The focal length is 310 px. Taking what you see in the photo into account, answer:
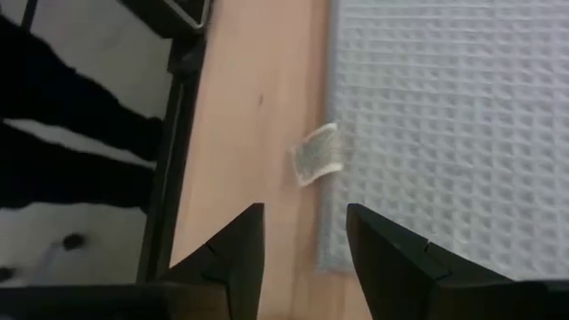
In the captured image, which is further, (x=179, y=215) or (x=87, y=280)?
(x=87, y=280)

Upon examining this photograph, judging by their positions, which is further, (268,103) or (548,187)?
(268,103)

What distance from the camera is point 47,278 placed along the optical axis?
1162 mm

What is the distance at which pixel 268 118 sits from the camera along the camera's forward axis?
17.2 centimetres

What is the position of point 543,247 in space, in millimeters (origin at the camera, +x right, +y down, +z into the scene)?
(104, 35, 123)

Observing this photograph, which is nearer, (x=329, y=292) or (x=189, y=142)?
(x=329, y=292)

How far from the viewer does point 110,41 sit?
55.43 inches

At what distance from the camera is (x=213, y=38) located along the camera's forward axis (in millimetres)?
197

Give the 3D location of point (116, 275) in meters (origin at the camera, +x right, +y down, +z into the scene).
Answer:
(-0.590, 0.407, 1.084)

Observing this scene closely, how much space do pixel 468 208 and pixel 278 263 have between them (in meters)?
0.09

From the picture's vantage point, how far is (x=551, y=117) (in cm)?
13.3

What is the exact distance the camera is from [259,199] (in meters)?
0.16

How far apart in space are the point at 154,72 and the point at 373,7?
1.30 m

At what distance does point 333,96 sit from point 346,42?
3.2 cm

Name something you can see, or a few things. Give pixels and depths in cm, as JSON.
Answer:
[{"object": "small tag", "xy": [316, 157], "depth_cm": 15.9}]

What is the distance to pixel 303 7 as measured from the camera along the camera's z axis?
183mm

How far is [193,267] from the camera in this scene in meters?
0.06

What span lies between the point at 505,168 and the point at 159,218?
175 mm
